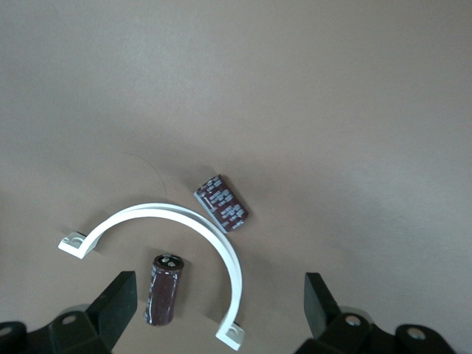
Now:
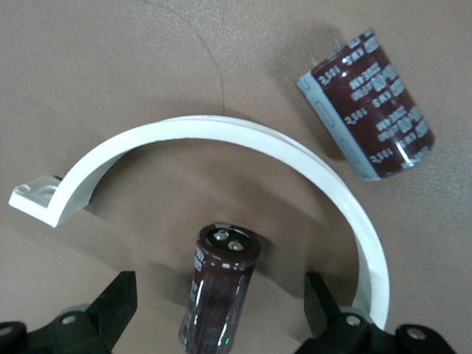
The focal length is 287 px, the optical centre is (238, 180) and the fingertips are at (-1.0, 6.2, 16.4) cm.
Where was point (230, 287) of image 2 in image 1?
[169, 283]
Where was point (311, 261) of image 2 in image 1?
[210, 271]
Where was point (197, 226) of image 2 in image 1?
[153, 256]
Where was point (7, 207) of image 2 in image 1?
[57, 249]
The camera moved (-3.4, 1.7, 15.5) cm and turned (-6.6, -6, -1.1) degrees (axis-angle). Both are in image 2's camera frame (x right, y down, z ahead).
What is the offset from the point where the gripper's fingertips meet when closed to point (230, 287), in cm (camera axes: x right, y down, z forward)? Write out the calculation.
Match in image 1: (169, 283)
Lens distortion: small
With the camera's turn undone = (169, 283) rotated by (6.6, 6, 1.1) degrees = (200, 244)
Parallax in y = 244 - 287 = -43 px
Pixels from centre = 244 - 180 = 64 px
Depth = (focal length * move down - pixels from centre * move ahead) / parallax = (287 * 1.7 - 64 * 15.5) / (-43) = (487.9 - 992) / (-43) = -504.1 / (-43) = 11.7 cm
Right of the camera = (x - centre x) * depth / focal length = (230 - 238) * 11.7 / 287 = -0.3 cm
Down from the camera = (y - centre y) * depth / focal length = (287 - 180) * 11.7 / 287 = 4.4 cm
From the fingertips = (right, down, depth) - fingertips = (-0.3, 4.4, 11.7) - (-1.0, 6.2, 16.4) = (0.7, -1.8, -4.7) cm
Between the fingers? no
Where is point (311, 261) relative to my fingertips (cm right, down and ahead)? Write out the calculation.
Match in image 1: (210, 271)
Lens distortion: small
With the camera's turn undone = (210, 271) rotated by (6.6, 6, 1.1) degrees = (239, 235)
Parallax in x = 239 - 311 = -72 px
Pixels from centre = 239 - 238 = 1 px
Depth = (focal length * move right - pixels from centre * move ahead) / parallax = (287 * (-3.4) - 1 * 15.5) / (-72) = (-975.8 - 15.5) / (-72) = -991.3 / (-72) = 13.8 cm
Right of the camera = (x - centre x) * depth / focal length = (311 - 238) * 13.8 / 287 = 3.5 cm
Down from the camera = (y - centre y) * depth / focal length = (261 - 180) * 13.8 / 287 = 3.9 cm
From the fingertips = (right, down, depth) - fingertips = (3.5, 3.9, 13.8) - (-1.0, 6.2, 16.4) = (4.5, -2.3, -2.6) cm
Between the fingers? no
